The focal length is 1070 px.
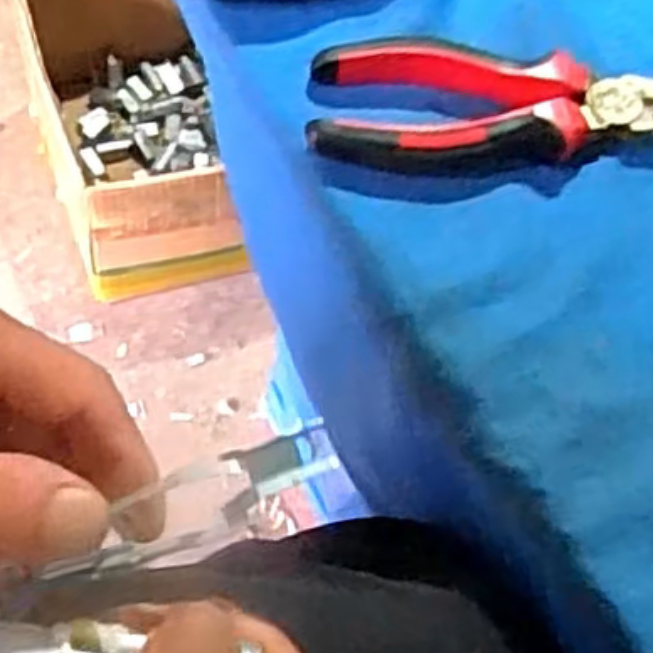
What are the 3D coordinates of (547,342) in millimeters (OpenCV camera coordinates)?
(78, 6, 386)

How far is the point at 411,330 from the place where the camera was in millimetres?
384

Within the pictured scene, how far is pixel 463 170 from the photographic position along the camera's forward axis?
423 millimetres

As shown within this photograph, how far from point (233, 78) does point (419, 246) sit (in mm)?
109

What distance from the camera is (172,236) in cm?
100.6

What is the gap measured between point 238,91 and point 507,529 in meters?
0.201

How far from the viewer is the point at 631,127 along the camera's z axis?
1.376ft

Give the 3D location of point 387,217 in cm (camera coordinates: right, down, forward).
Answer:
(2.2, -4.0, 40.4)

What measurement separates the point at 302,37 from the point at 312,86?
0.027 m

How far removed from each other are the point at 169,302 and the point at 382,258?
28.35 inches

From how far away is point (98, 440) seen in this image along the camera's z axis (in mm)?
300

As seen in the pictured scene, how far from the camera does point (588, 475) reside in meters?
0.365

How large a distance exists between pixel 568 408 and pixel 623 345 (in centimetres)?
3.4

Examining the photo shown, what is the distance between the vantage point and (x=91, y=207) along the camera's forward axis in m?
0.925

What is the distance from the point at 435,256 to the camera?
39.8 cm

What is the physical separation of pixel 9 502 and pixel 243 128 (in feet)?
0.686

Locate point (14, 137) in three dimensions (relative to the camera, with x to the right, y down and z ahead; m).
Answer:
(-0.345, -0.209, 1.163)

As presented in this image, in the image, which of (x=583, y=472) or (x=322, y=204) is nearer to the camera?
(x=583, y=472)

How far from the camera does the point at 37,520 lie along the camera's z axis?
27.6cm

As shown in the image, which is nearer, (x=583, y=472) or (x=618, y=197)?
(x=583, y=472)
